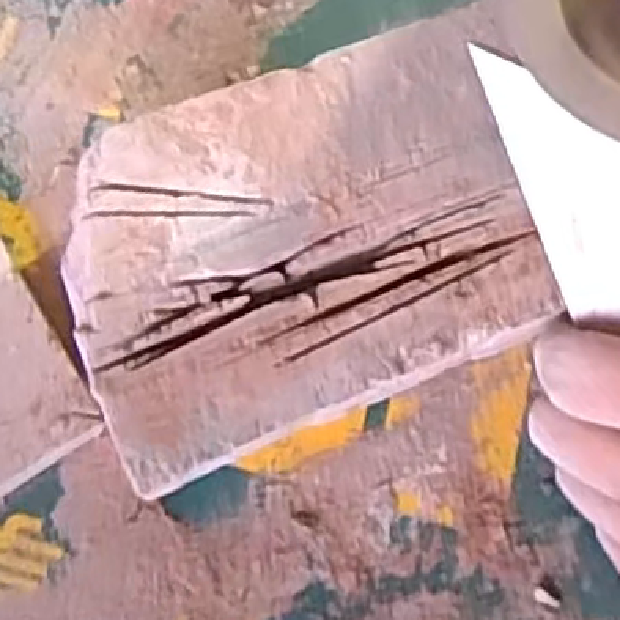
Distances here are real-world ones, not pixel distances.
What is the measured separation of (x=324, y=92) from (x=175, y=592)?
162 millimetres

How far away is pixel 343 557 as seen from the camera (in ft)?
1.094

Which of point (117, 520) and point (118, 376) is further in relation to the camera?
point (117, 520)

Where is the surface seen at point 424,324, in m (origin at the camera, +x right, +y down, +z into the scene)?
(0.033, 0.004, 0.305)

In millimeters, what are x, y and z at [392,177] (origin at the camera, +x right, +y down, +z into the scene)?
(25, -41, 315)

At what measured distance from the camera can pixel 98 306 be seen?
0.299 metres

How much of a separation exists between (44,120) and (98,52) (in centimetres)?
3.3

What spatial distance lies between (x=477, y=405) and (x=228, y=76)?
0.145m

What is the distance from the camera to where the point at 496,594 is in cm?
33.4

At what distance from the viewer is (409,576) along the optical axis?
334 millimetres

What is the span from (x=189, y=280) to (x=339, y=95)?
76 millimetres

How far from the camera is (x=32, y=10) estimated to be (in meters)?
0.370

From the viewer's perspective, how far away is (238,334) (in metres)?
0.301

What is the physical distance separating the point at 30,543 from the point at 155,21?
188 millimetres

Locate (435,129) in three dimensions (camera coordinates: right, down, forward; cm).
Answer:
(3.9, -5.6, 31.9)

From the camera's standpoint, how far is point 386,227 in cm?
31.1

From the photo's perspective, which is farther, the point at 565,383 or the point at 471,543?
the point at 471,543

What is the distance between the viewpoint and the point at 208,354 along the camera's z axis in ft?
0.979

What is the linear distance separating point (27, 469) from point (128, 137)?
0.109 m

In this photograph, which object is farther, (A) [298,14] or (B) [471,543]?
(A) [298,14]

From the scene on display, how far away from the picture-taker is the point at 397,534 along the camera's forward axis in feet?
1.103

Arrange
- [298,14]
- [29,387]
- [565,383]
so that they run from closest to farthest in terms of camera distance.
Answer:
[565,383] → [29,387] → [298,14]

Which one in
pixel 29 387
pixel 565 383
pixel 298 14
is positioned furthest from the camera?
pixel 298 14
